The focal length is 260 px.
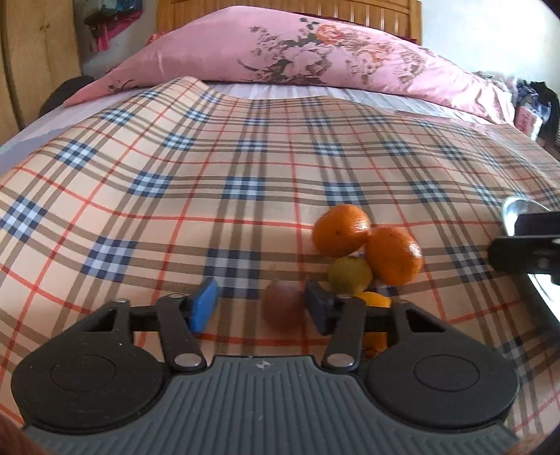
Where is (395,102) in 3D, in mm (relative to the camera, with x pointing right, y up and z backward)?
(337, 313, -571)

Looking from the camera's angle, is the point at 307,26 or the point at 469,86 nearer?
the point at 307,26

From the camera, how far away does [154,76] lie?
2.005 ft

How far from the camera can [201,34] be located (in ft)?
1.846

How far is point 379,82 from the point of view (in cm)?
61.4

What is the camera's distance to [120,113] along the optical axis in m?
0.300

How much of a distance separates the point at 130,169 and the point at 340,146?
0.876 feet

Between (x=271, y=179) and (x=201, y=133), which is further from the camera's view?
(x=201, y=133)

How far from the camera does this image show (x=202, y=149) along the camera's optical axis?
32.0 cm

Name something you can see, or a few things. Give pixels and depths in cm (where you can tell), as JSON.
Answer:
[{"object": "small orange", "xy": [376, 300]}, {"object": "reddish-brown fruit", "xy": [283, 306], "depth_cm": 14.9}, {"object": "yellow-green fruit", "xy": [350, 275], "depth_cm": 15.2}, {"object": "plaid bedspread", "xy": [244, 157], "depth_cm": 30.2}]

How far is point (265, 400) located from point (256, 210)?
7.38 inches

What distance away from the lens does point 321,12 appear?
135.9 centimetres

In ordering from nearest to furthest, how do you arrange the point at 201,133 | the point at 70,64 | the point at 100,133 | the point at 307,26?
the point at 100,133 → the point at 201,133 → the point at 307,26 → the point at 70,64

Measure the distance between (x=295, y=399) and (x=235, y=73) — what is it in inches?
28.27

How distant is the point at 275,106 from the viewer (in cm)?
47.5

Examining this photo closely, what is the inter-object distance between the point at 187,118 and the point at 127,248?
27.0 cm

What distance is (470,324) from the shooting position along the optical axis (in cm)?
13.2

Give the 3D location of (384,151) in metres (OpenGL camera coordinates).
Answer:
(0.158, 0.095, -0.317)
